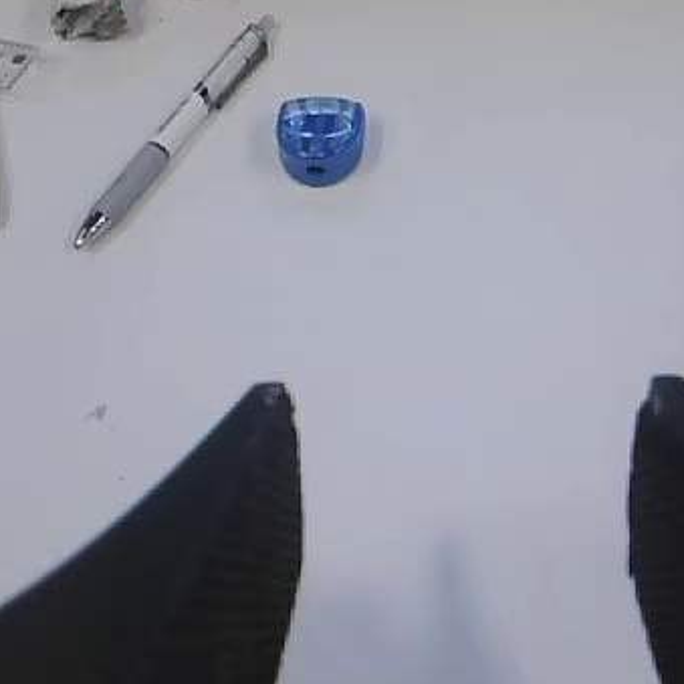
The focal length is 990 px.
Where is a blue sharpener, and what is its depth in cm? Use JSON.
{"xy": [319, 140], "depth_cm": 41.5}
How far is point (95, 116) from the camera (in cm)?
44.8
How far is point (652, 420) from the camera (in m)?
0.11
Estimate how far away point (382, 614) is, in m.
0.32
